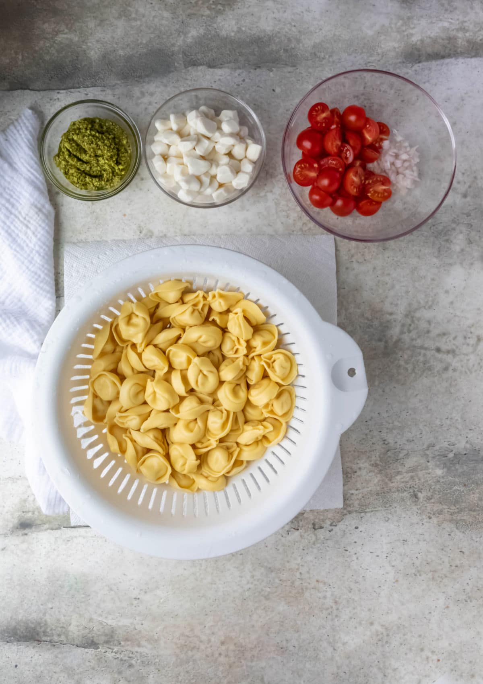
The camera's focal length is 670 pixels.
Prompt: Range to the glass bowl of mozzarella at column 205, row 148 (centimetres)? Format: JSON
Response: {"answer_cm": 64.6}

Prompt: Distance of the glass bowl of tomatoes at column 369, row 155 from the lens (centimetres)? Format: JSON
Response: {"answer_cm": 65.2}

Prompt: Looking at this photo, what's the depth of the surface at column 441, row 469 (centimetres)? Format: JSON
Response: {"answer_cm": 71.8}

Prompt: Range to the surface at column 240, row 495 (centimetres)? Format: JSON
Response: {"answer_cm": 62.5}

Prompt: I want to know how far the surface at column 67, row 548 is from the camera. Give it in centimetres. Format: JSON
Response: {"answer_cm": 70.5}

